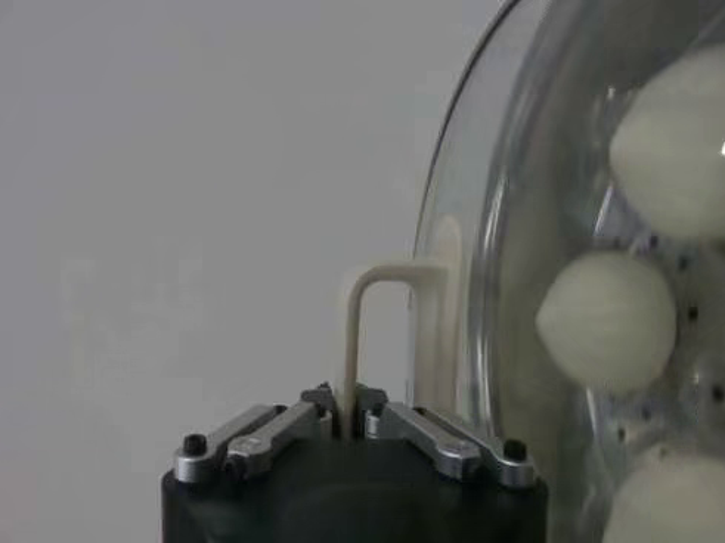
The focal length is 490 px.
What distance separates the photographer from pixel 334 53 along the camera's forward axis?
0.506m

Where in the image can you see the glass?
(498, 223)

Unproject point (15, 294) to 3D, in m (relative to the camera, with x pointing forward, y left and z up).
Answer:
(0.488, 0.371, -0.024)

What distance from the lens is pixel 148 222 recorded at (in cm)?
49.9

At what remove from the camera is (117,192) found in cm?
49.1

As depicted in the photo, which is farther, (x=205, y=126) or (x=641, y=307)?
(x=205, y=126)

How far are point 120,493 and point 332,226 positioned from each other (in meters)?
0.370

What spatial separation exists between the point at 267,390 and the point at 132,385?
147 mm

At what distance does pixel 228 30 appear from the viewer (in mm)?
492

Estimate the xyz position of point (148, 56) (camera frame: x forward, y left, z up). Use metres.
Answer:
(0.485, 0.220, 0.221)

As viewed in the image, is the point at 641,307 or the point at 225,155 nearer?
the point at 641,307

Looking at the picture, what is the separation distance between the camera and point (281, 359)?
0.512 metres

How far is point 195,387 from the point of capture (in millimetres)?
507

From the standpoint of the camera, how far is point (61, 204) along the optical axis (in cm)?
48.3

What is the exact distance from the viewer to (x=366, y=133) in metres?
0.514

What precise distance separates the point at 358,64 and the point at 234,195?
0.188m

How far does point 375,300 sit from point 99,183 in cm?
31.5
